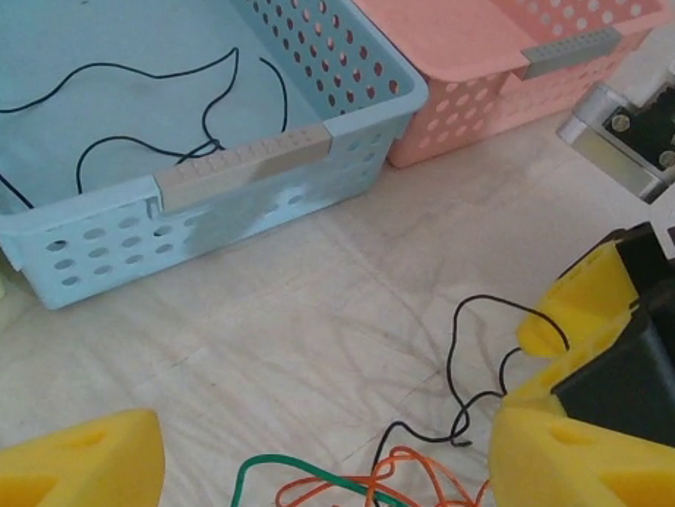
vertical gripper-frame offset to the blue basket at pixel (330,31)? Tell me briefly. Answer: The blue basket at pixel (330,31) is 0.025 meters up.
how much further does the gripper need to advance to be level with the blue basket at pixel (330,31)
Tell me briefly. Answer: It's 0.283 meters.
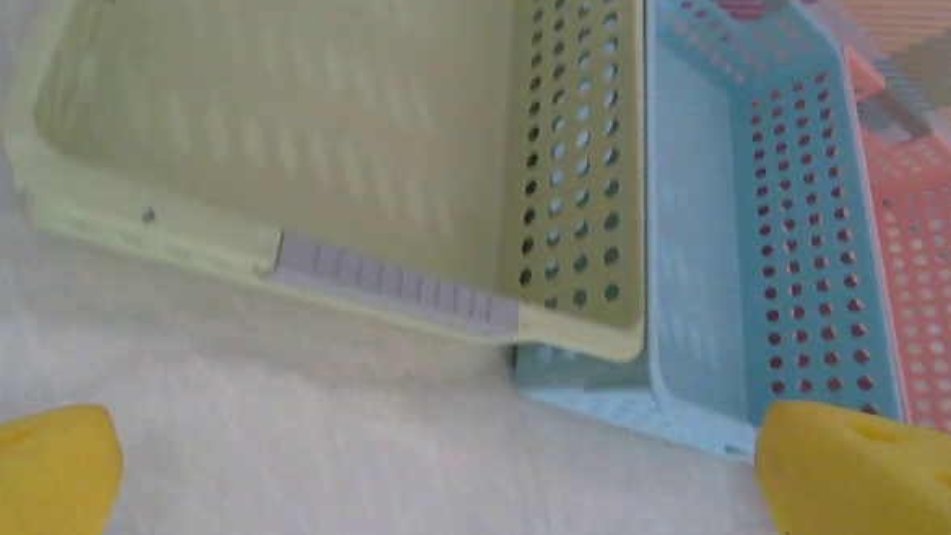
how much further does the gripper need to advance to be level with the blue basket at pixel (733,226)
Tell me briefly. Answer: It's 0.318 meters.
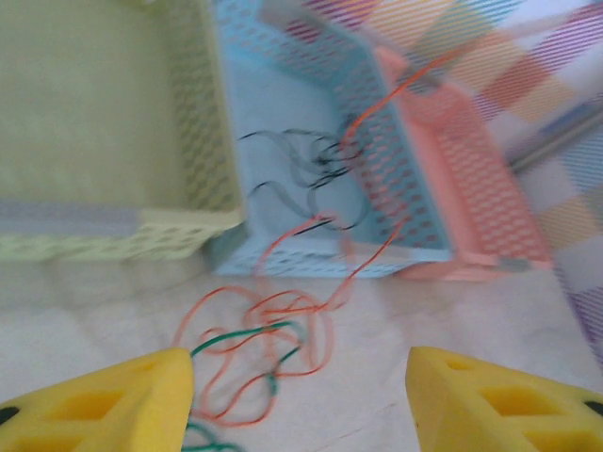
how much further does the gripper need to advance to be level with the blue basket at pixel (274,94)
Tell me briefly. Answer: It's 0.387 meters.
